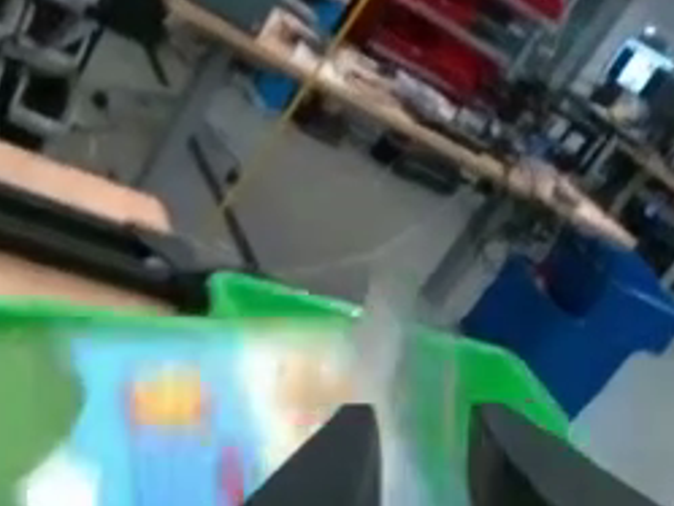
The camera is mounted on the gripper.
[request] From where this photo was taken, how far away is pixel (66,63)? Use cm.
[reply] 216
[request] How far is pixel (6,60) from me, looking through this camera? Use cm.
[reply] 212
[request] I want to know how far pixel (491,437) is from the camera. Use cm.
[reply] 9
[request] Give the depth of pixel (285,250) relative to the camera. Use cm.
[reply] 328
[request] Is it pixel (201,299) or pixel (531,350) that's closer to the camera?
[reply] pixel (201,299)
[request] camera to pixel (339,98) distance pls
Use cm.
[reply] 232
